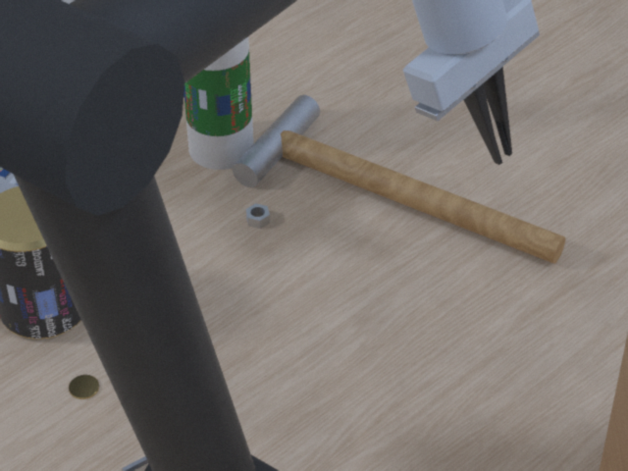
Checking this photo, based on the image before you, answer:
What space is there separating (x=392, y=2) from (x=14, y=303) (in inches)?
22.03

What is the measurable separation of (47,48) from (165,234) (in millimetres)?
139

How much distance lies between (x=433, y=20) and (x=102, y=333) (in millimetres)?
397

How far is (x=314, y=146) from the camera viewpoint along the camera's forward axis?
4.485 feet

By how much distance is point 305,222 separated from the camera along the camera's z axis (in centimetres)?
133.5

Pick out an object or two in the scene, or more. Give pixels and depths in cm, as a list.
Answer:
- coin (83, 387): 120.2 cm
- nut (257, 220): 132.3 cm

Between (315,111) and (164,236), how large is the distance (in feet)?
2.31

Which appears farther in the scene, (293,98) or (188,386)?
(293,98)

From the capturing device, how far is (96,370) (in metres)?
1.22

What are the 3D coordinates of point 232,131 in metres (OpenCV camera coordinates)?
(-0.073, -0.092, 1.356)

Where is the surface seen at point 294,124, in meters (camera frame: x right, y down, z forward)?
(-0.018, -0.102, 1.392)

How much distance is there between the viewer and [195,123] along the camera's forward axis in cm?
135.4

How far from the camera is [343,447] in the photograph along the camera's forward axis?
3.805 feet

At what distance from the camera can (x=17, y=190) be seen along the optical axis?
1205 millimetres

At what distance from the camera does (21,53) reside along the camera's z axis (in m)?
0.61

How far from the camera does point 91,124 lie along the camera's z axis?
608mm

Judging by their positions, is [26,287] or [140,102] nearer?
[140,102]

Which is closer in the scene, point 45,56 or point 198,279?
point 45,56
